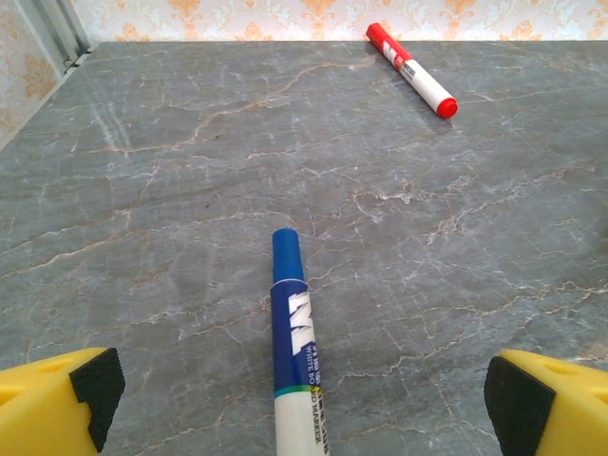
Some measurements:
Determine whether the red marker located at [414, 73] or the blue marker located at [290, 324] is closer to the camera. -> The blue marker
Determine whether pixel [347, 68] or pixel [200, 315] is closer to the camera. -> Pixel [200, 315]
Determine whether pixel [352, 399] or pixel [208, 313] is closer to the camera. -> Pixel [352, 399]
Determine whether pixel [372, 398] or pixel [356, 285] is closer to the camera. -> Pixel [372, 398]
the depth at pixel [560, 340] in m? A rough figure will do. -> Approximately 0.17 meters
Estimate the true distance between the blue marker located at [290, 324] and the red marker located at [414, 73]. Report lengths in m. A rough figure will do. -> Approximately 0.24 meters
